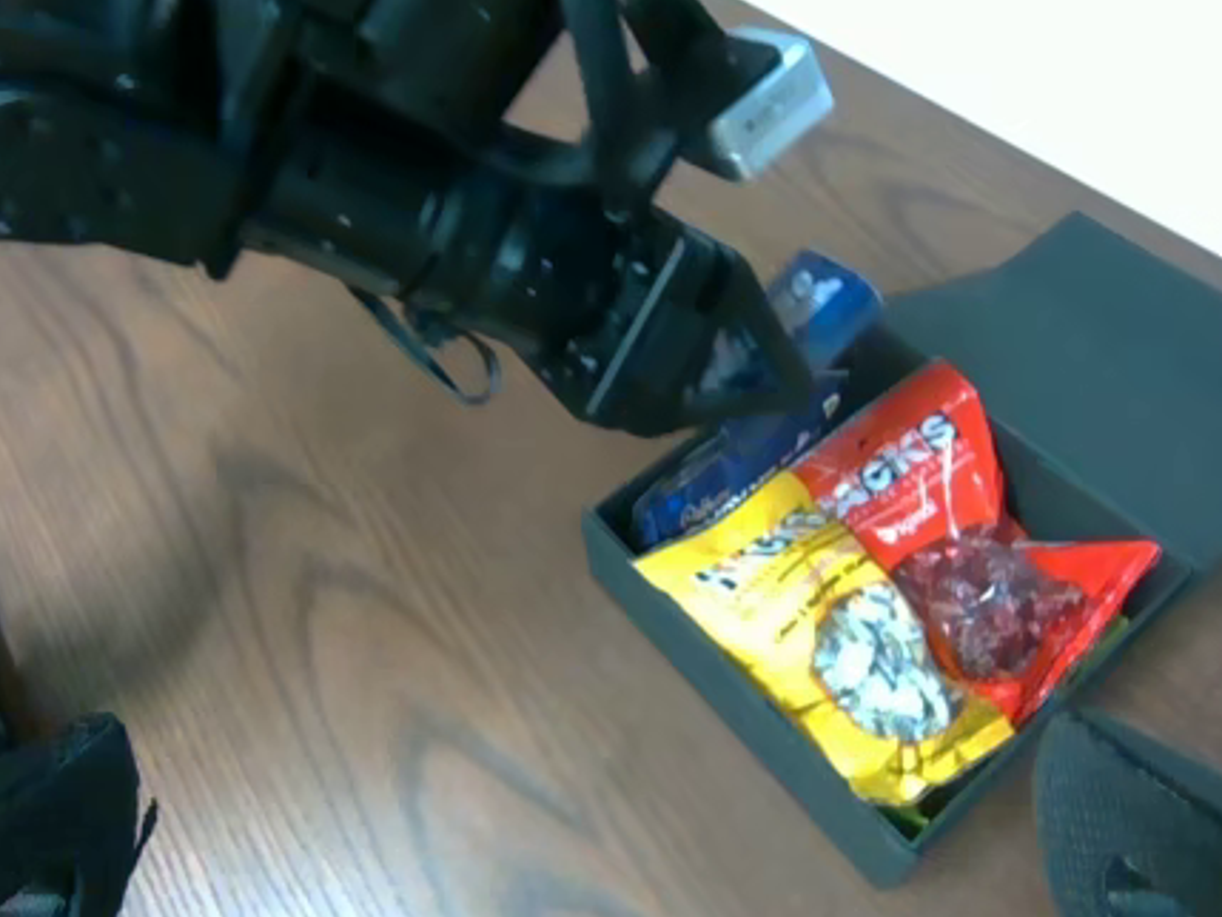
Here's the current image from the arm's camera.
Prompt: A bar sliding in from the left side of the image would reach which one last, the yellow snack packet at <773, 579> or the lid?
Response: the lid

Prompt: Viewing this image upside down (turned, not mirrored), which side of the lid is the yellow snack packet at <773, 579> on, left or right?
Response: right

